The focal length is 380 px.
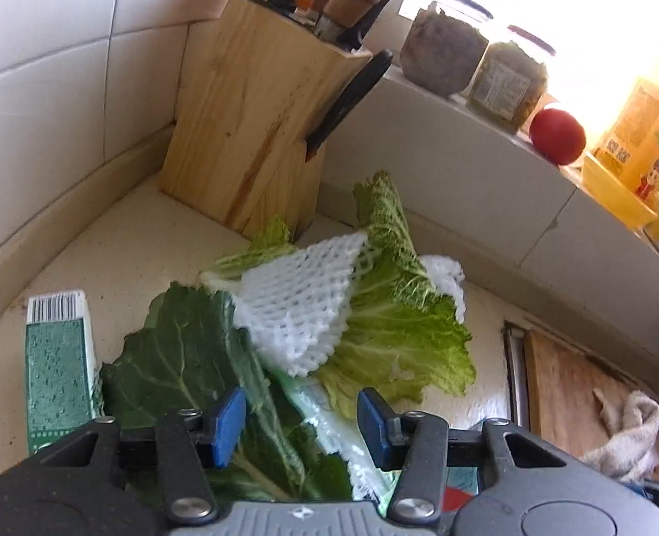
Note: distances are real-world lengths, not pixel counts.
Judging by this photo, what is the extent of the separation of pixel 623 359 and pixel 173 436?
0.603 meters

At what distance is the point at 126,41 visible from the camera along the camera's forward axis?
253mm

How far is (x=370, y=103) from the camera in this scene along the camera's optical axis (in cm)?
36.0

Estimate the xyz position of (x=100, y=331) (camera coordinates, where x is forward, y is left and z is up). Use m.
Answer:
(0.237, 0.164, -0.043)

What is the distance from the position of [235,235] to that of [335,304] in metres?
0.162

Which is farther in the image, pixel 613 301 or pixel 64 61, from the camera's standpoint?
pixel 613 301

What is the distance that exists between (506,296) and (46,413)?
465 millimetres

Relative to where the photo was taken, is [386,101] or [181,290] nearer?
[181,290]

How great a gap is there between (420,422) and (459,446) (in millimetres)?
13

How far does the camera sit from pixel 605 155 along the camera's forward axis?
0.331 m

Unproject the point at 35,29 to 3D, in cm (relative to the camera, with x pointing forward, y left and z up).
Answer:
(15.3, 18.4, 16.3)

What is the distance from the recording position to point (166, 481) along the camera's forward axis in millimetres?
61

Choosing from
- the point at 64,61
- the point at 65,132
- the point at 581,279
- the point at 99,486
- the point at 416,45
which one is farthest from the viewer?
the point at 581,279

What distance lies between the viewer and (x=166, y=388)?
17.7 cm

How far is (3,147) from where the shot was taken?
17.7 centimetres

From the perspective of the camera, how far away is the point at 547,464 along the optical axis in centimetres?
7.2

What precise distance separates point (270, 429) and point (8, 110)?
261 mm

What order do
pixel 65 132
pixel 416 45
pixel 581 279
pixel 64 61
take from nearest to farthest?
pixel 64 61 → pixel 65 132 → pixel 416 45 → pixel 581 279

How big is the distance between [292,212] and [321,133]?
0.080 m

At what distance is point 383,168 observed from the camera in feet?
1.297

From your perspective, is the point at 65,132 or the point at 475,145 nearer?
the point at 65,132

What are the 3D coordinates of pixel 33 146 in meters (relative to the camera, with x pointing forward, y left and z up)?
(0.206, 0.213, 0.096)

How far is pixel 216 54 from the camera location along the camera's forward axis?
26.3cm
